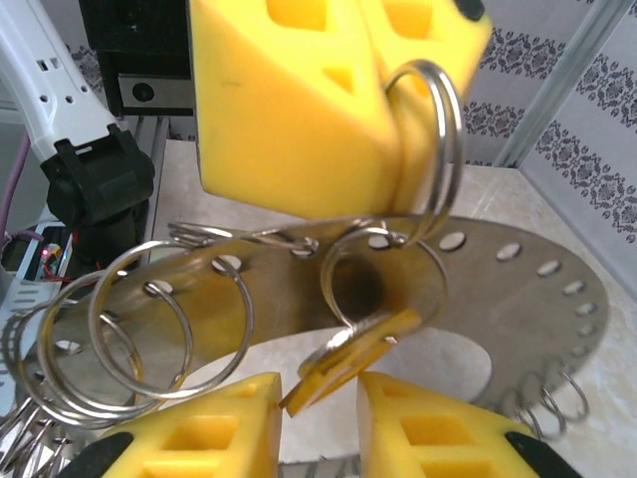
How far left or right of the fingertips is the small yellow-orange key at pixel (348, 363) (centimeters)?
right 0.6 centimetres

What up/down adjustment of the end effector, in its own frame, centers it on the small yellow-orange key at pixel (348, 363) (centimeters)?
up 0.9 centimetres

